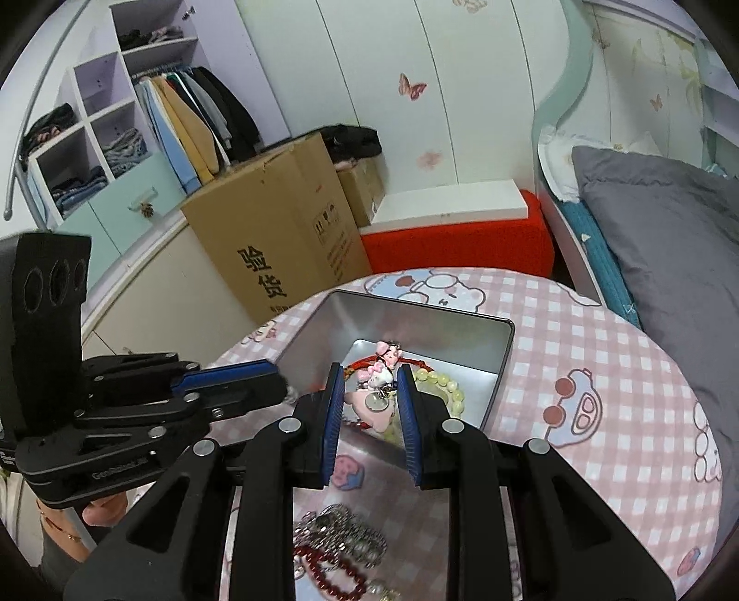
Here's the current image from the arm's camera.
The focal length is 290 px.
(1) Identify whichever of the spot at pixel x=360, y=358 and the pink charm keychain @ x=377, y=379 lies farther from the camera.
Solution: The spot at pixel x=360, y=358.
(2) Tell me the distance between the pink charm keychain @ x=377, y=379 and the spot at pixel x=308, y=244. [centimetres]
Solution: 70.5 centimetres.
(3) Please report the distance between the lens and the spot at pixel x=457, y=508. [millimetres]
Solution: 50 millimetres.
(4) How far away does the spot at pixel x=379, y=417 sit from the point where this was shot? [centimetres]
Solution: 11.3 centimetres.
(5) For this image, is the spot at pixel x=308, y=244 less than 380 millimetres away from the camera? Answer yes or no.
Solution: No.
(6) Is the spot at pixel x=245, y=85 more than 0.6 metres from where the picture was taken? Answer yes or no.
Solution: Yes.
